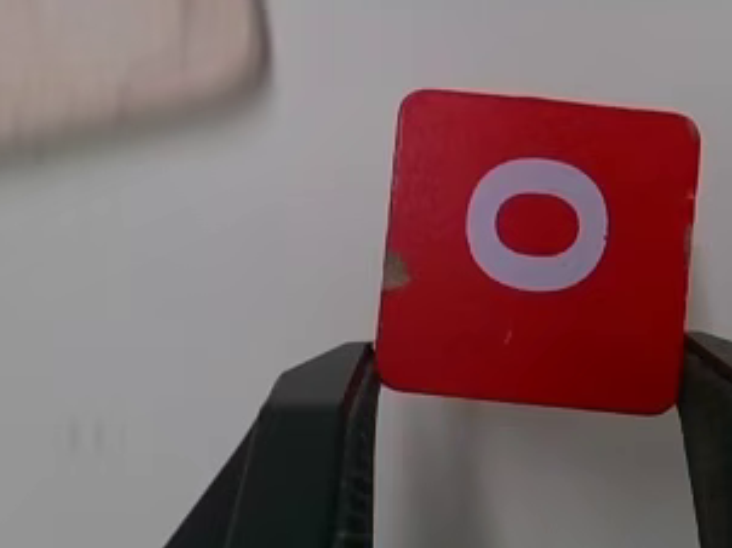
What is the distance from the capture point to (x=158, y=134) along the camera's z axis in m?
0.14

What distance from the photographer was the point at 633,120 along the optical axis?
95mm

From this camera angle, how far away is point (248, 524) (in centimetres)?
6.9

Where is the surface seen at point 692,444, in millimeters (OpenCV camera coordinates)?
(32, 17, 92)

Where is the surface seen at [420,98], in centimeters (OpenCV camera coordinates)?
(0.6, -1.8, 9.7)

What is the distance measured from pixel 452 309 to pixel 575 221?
0.01 meters

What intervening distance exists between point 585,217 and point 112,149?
76 millimetres

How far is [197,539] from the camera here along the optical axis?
0.229 feet

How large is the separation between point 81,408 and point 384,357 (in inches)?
2.47

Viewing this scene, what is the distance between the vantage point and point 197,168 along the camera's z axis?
0.14 meters

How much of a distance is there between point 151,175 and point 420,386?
64mm

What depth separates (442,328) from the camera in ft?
0.31

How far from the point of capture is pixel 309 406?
0.261 ft

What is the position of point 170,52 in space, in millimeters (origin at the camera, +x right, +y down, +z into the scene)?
(-28, -32, 141)

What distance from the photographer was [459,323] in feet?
0.31

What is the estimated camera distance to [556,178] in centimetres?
9.5

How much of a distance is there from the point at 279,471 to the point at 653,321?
4.2 centimetres

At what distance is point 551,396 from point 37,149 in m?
0.09
